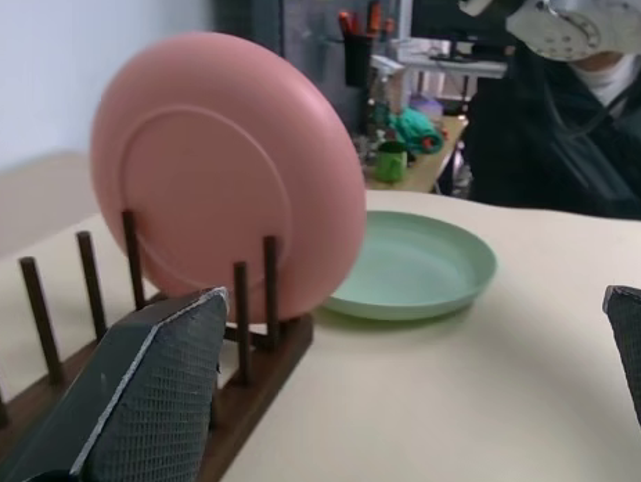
Prompt: Give the depth of the surface at (240,381) relative to the camera. Report lengths in inches. Just the number.
Response: 12.4

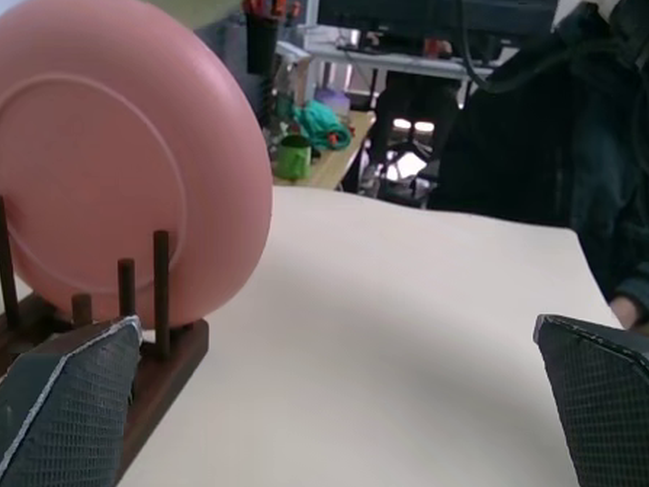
Prompt: Give the depth of the surface at (80,276) relative to the camera. Report lengths in inches. Just the number.
Response: 12.6

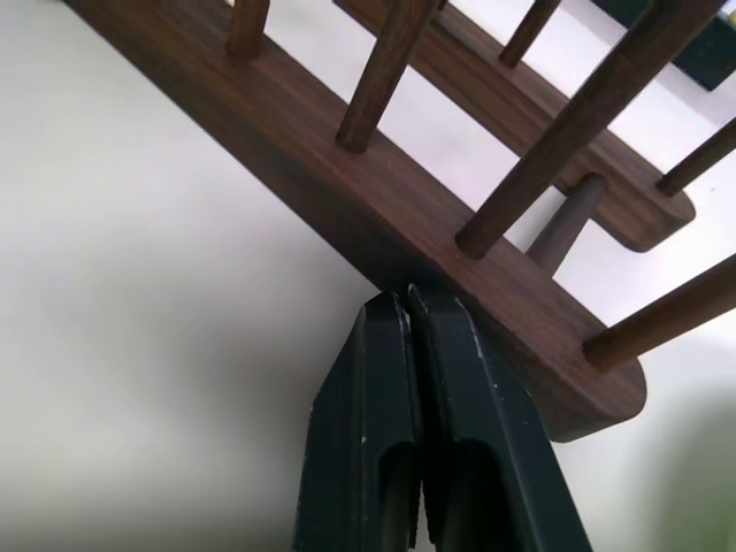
Prompt: Give the depth of the surface at (198,116) relative to the camera. Report lengths in inches. Just the number.
Response: 4.5

